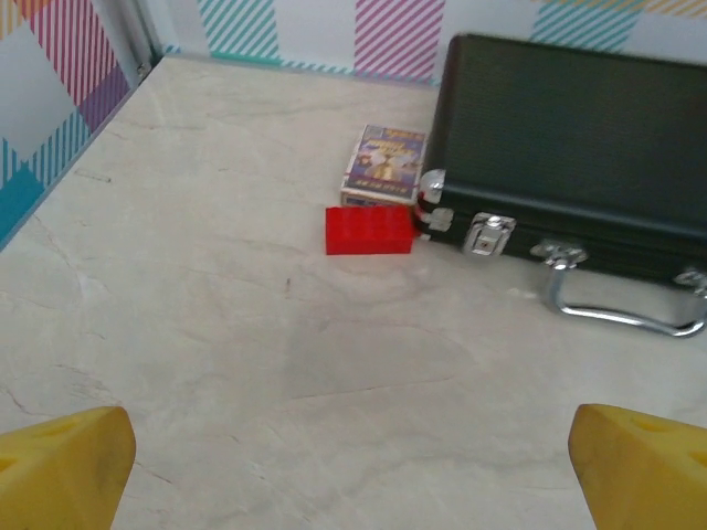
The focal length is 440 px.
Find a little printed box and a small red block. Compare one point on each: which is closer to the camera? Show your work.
Little printed box: at (386, 165), depth ≈ 35.5 cm
Small red block: at (367, 231), depth ≈ 31.5 cm
Comparison: 31.5 < 35.5
Closer: small red block
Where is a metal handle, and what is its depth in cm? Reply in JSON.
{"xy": [619, 315], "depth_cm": 28.6}
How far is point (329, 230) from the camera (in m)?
0.314
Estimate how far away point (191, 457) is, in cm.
24.5
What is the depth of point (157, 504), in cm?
23.2
